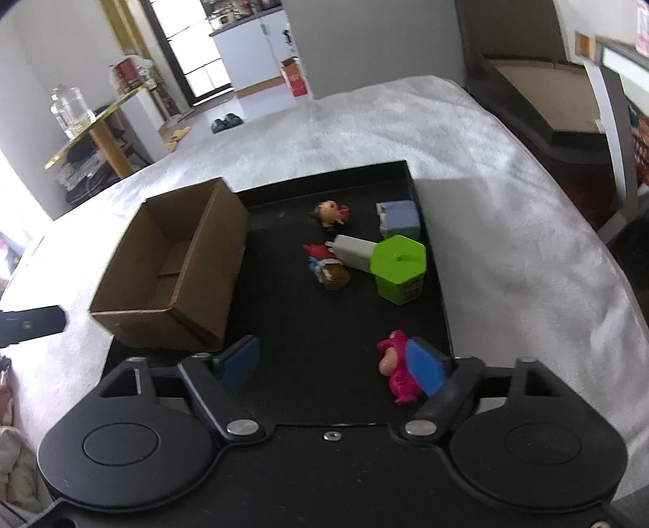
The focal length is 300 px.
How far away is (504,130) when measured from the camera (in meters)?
0.441

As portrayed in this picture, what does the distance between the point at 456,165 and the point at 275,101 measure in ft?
7.471

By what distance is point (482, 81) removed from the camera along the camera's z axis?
2.038ft

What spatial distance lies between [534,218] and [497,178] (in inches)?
3.64

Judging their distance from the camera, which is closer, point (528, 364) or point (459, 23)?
point (528, 364)

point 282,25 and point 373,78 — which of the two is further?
point 282,25

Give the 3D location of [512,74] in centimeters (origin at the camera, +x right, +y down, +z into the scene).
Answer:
(42.6, -45.2, 51.2)

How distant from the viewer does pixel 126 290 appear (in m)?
0.351

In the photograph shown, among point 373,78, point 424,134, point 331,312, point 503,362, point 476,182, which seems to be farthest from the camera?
point 373,78

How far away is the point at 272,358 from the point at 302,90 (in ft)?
7.668

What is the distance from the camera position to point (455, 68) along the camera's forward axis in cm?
144.6

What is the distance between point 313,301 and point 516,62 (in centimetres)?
78.1

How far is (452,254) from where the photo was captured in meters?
0.327

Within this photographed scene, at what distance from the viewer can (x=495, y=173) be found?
38.5 cm

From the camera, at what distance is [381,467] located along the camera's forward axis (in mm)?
45

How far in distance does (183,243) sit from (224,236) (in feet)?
0.471

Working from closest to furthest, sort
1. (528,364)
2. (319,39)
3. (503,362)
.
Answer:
1. (528,364)
2. (503,362)
3. (319,39)

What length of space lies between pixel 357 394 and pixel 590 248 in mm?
320

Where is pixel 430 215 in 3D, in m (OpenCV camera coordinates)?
(0.127, -0.064, 0.373)

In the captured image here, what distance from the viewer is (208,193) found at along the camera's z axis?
385mm

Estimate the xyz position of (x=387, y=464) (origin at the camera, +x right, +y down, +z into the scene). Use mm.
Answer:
(10, 37, 46)

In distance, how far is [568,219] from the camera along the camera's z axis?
298 millimetres

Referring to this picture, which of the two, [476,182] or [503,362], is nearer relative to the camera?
[503,362]
